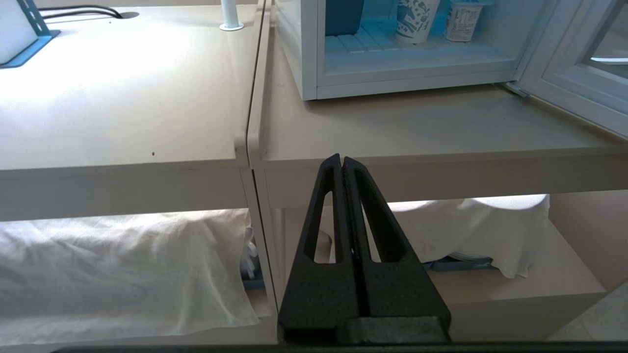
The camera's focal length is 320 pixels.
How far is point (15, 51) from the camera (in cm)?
60.6
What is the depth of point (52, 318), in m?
0.733
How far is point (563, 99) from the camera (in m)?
0.473
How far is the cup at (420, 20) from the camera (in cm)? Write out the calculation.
Actual size ≈ 5.5 cm
Edges: (397, 19), (433, 22)
Size in the image = sqrt((433 - 397)^2 + (22 - 19)^2) = 36 px
Distance = focal length * actual size / size in the image = 320 * 5.5 / 36 = 48.9 cm
